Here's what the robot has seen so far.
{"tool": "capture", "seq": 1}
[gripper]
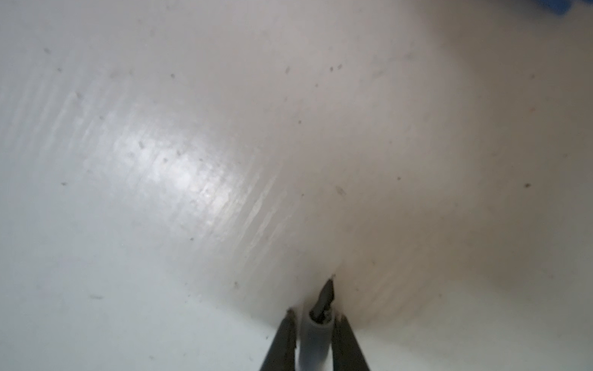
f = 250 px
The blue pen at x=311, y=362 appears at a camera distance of 0.093 m.
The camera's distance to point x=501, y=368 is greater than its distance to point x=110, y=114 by 0.032 m.
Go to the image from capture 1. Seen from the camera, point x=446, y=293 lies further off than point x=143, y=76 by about 0.022 m.
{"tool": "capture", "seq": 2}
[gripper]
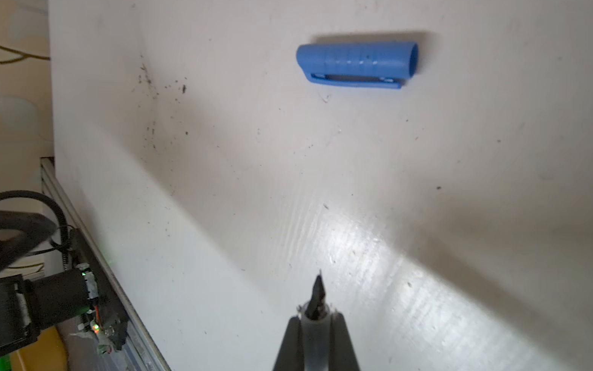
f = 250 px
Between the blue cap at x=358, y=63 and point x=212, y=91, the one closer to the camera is the blue cap at x=358, y=63.
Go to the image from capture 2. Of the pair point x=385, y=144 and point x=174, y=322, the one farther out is point x=174, y=322.
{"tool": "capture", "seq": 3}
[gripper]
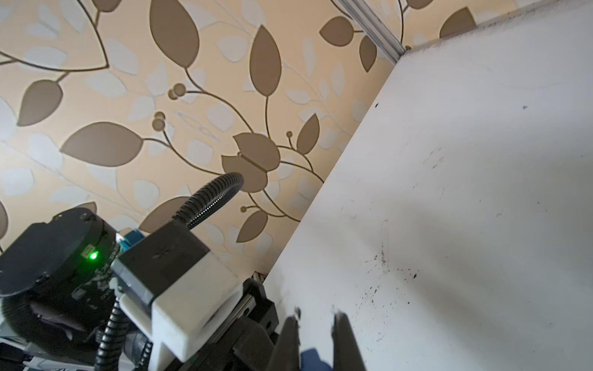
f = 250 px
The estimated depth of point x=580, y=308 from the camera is 0.186 m.
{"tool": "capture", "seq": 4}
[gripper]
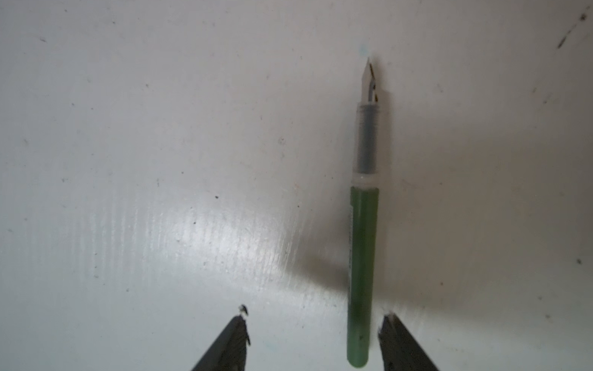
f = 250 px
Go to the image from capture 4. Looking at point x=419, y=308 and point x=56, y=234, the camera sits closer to point x=419, y=308.
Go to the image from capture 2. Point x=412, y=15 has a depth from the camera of 0.101 m.
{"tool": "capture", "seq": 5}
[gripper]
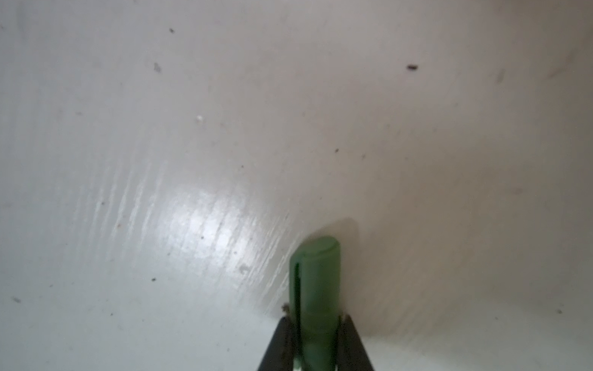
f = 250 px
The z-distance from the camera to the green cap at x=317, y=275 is 0.081 m.
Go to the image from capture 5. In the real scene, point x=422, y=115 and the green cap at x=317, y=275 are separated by 0.056 m, point to point.
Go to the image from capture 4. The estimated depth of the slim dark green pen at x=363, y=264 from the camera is 0.109 m.
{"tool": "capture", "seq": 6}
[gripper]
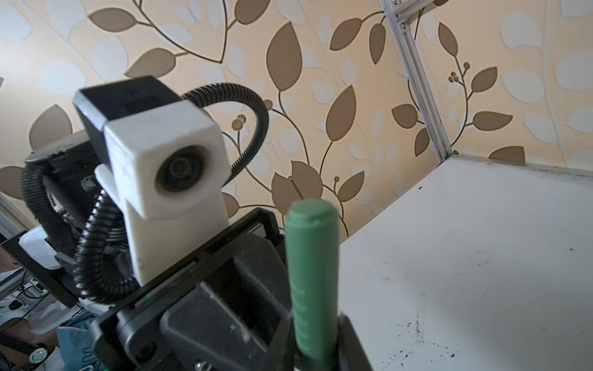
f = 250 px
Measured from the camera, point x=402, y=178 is 0.820 m away.
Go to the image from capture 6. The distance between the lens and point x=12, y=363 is 0.997 m.
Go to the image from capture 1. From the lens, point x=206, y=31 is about 0.063 m away.
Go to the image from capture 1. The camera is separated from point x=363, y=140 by 0.071 m.
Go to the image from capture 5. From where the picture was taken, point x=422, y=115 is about 0.073 m away.
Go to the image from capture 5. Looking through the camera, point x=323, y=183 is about 0.081 m away.
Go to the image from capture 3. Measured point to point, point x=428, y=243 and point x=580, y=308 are 0.151 m apart.
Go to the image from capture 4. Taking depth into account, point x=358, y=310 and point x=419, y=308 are 0.030 m apart.
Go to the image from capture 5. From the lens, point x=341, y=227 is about 0.085 m away.
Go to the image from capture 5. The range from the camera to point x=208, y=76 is 0.075 m.
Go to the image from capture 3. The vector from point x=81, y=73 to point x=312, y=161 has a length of 0.552 m.
